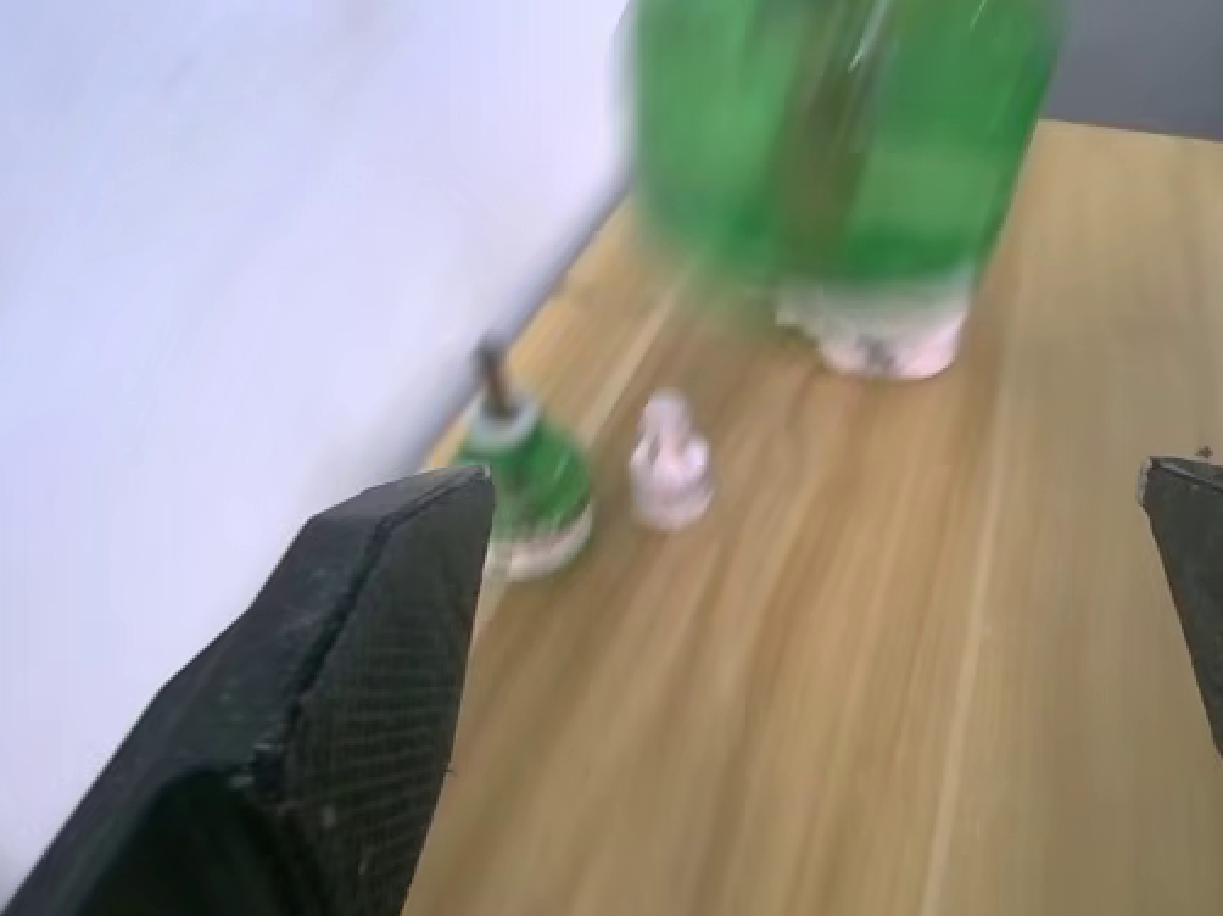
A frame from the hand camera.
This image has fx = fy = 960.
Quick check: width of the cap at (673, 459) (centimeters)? 2.5cm.
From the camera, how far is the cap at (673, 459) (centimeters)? 30.2cm.
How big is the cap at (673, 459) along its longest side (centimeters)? 4.4cm.
